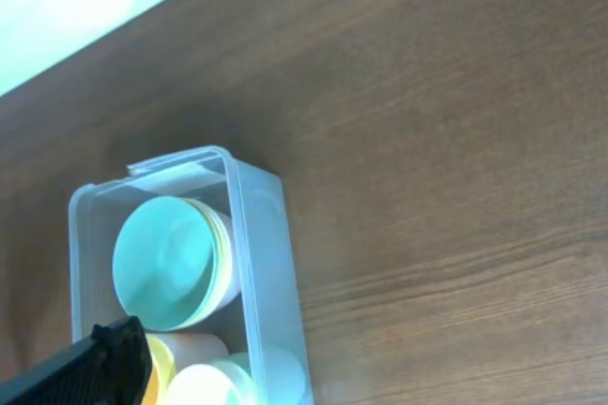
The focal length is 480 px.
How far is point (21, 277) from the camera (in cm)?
59.4
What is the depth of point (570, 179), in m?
0.382
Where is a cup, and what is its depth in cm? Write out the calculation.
Position in the image: (177, 281)
Opposite edges: (164, 196), (182, 326)
Span in the image = √((182 - 164)² + (326 - 196)²) = 131 px
Actual span ≈ 11.9 cm
Distance from the camera = focal length × actual span / span in the image = 480 × 11.9 / 131 = 43.6 cm
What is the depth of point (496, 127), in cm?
41.0
